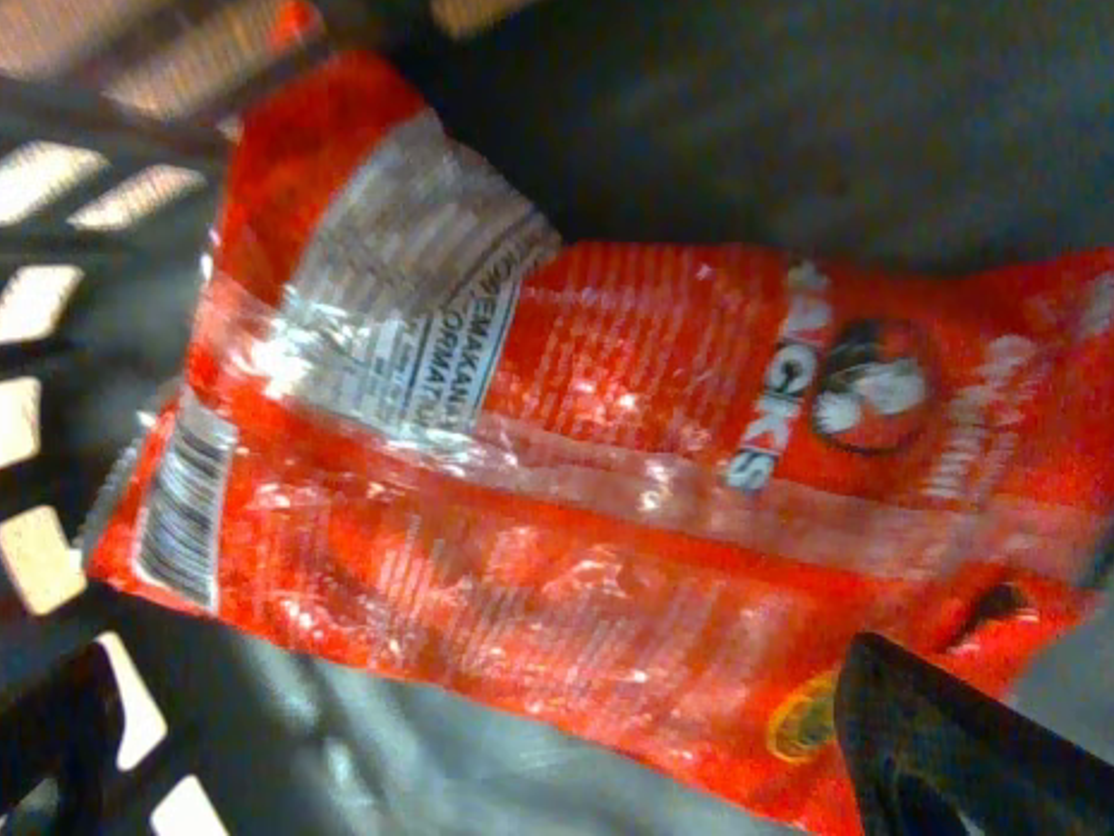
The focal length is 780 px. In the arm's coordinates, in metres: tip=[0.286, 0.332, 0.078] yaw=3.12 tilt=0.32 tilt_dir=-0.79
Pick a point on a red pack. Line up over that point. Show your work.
Red pack: pixel (559, 477)
Where the gripper would land: (511, 597)
Gap right in the image ~ 0.008 m
Gap up in the image ~ 0.021 m
Image right, in the arm's axes = (cos(yaw), sin(yaw)) = (cos(3.12), sin(3.12)) = (-1.000, 0.022)
Image up, in the arm's axes = (-sin(yaw), cos(yaw)) = (-0.022, -1.000)
Move = gap right * image right + gap up * image up = 0.008 * (-1.000, 0.022) + 0.021 * (-0.022, -1.000) = (-0.008, -0.021) m
Target = tip + move = (0.286, 0.332) + (-0.008, -0.021) = (0.278, 0.311) m
Length of the move = sqrt((-0.008)**2 + (-0.021)**2) = 0.022 m
Lined up before moving (within 0.02 m)? 0.022 >= 0.02, so no
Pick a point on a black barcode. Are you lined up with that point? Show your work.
Black barcode: pixel (180, 516)
Where the gripper would land: (511, 597)
Gap right in the image ~ -0.053 m
Gap up in the image ~ 0.008 m
Image right, in the arm's axes = (cos(yaw), sin(yaw)) = (cos(3.12), sin(3.12)) = (-1.000, 0.022)
Image up, in the arm's axes = (-sin(yaw), cos(yaw)) = (-0.022, -1.000)
Move = gap right * image right + gap up * image up = -0.053 * (-1.000, 0.022) + 0.008 * (-0.022, -1.000) = (0.053, -0.009) m
Target = tip + move = (0.286, 0.332) + (0.053, -0.009) = (0.339, 0.323) m
Length of the move = sqrt(0.053**2 + (-0.009)**2) = 0.054 m
Lined up (within 0.02 m)? 0.054 >= 0.02, so no
